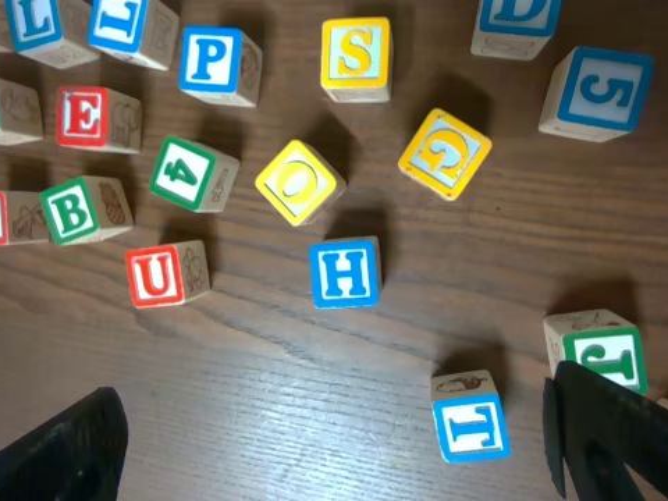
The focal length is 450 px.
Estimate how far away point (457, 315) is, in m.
0.229
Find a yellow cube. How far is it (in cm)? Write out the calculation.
Pixel: (448, 148)
Opposite edges: (425, 185), (464, 124)
Size in pixels = √((464 − 425)² + (185 − 124)²) = 72 px
Physical size ≈ 3.0 cm
Distance from the camera = focal length × physical size / size in pixels = 450 × 3.0 / 72 = 18.8 cm
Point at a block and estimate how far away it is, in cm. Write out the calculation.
Pixel: (220, 68)
Opposite edges: (181, 62), (260, 69)
Size in pixels = √((260 − 181)² + (69 − 62)²) = 79 px
Physical size ≈ 3.9 cm
Distance from the camera = focal length × physical size / size in pixels = 450 × 3.9 / 79 = 22.2 cm
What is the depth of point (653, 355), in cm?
21.2
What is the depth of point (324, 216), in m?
0.239
